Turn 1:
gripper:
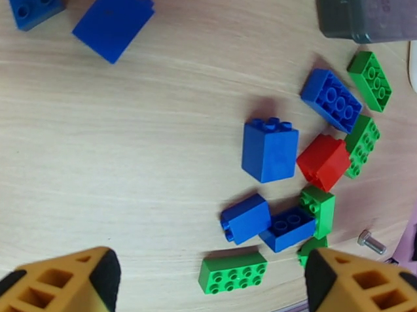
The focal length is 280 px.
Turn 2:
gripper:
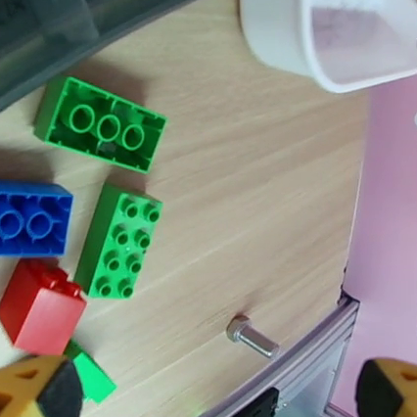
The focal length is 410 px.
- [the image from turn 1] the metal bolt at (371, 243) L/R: Right
